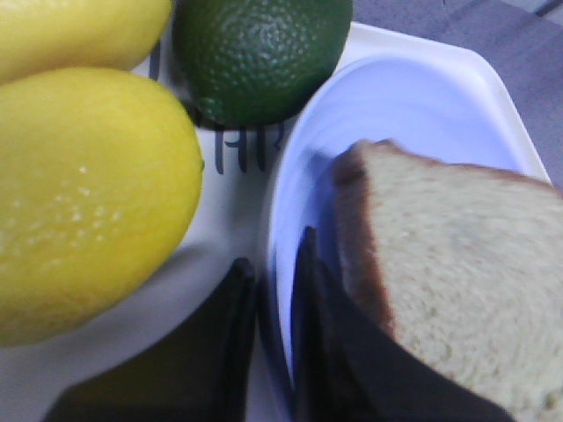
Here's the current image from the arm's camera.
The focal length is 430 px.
What is the distance between the camera and the surface at [97, 301]? Round it. Write numbers in words.
ten centimetres
How far is the surface at [266, 112] located from the bread at [466, 281]? Round it. Write numbers in words.
ten centimetres
Work out how far the lime at [259, 53] is from the camera's viewpoint. Round it. Write numbers in words.
fifteen centimetres
Give me the depth of the surface at [325, 163]. Round it. Write numbers in words.
nineteen centimetres
How far away from the viewer does the bread at [466, 281] sit? Round it. Write numbers in words.
fifteen centimetres
